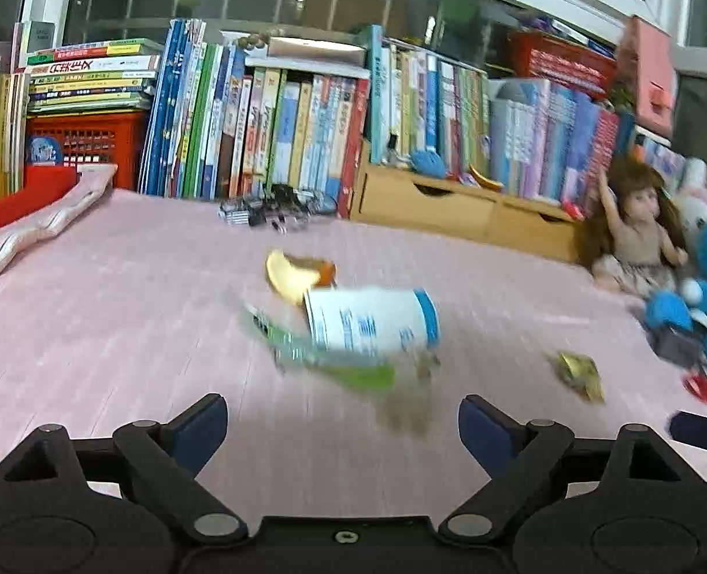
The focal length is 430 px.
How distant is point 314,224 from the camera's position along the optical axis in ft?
2.08

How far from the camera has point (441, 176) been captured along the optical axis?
0.72 m

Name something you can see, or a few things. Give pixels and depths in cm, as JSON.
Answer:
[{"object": "green wrapper", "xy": [326, 360], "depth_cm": 32.9}, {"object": "doll", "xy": [635, 227], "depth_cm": 64.5}, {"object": "blue cap", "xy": [372, 320], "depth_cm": 36.0}, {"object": "wooden drawer box", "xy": [465, 204], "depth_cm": 72.5}, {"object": "yellow-orange scrap", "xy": [297, 276], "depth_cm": 40.0}, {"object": "red basket", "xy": [86, 143], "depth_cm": 58.1}]

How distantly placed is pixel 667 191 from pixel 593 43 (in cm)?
32.2

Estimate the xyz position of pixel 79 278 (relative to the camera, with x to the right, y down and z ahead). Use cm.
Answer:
(-26.9, -1.0, 36.3)

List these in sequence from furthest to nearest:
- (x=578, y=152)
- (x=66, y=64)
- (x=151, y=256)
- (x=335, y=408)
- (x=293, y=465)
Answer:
(x=578, y=152)
(x=66, y=64)
(x=151, y=256)
(x=335, y=408)
(x=293, y=465)

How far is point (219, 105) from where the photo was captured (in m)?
0.64

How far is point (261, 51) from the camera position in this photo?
627mm

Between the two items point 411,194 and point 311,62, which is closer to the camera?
point 311,62

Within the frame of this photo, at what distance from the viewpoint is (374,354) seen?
1.148 feet

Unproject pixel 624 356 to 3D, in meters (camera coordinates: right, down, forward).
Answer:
(0.323, 0.081, 0.436)

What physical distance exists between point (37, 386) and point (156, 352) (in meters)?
0.10

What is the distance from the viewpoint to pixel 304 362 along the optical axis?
12.76 inches

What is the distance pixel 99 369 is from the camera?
10.33 inches

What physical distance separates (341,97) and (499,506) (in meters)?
0.70

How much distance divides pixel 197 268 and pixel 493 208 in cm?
52.3

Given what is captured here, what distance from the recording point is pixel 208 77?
0.61 metres

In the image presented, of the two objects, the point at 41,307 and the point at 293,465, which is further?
the point at 41,307
